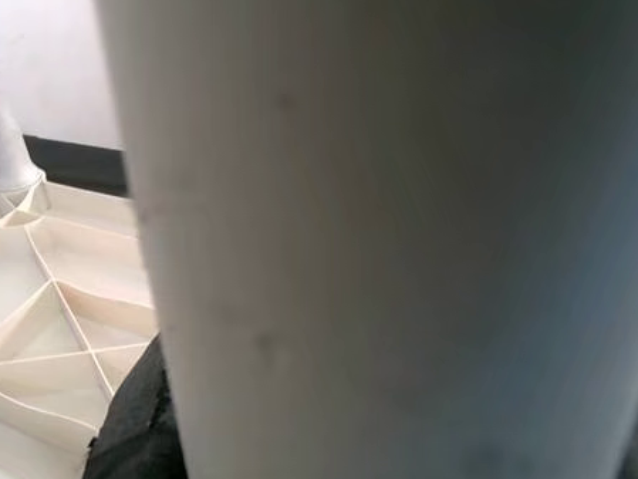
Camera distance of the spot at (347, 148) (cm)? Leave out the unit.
4.6

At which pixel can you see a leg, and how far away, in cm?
(412, 221), 4.7 centimeters

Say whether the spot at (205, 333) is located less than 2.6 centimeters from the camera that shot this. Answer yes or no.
no

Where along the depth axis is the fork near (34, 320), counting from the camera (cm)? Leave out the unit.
no fork visible

